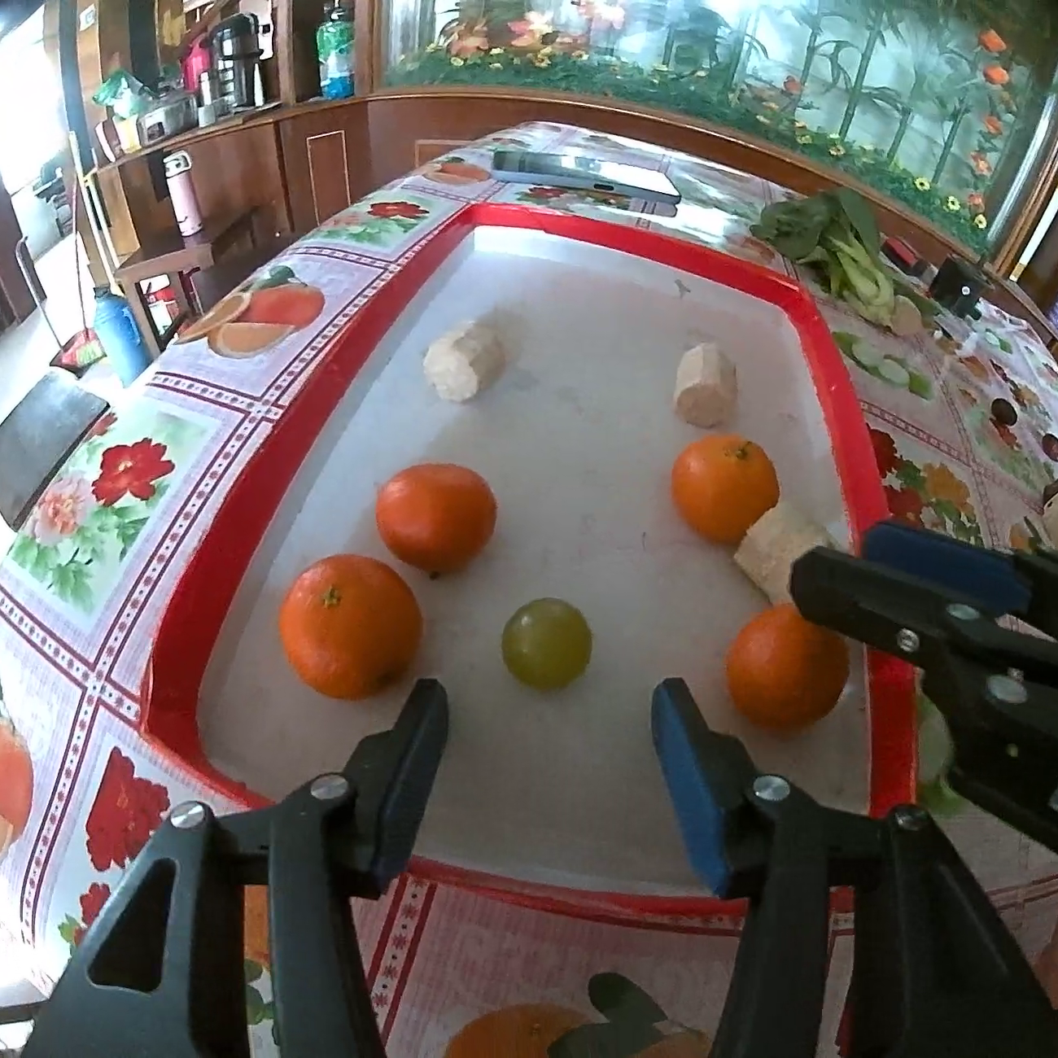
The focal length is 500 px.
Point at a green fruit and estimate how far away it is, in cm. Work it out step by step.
Pixel: (547, 643)
Endpoints: (546, 597), (546, 691)
Size in pixels = 691 - 597 = 94 px
Actual size ≈ 2.3 cm
Distance from the camera = focal length × actual size / size in pixels = 500 × 2.3 / 94 = 12.2 cm
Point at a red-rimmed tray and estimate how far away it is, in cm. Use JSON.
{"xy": [816, 330], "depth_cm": 21.6}
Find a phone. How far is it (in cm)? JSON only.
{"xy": [584, 175], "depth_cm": 33.3}
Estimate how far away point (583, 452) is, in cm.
17.8
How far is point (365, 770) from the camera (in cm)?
8.2
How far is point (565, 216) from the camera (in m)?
0.233
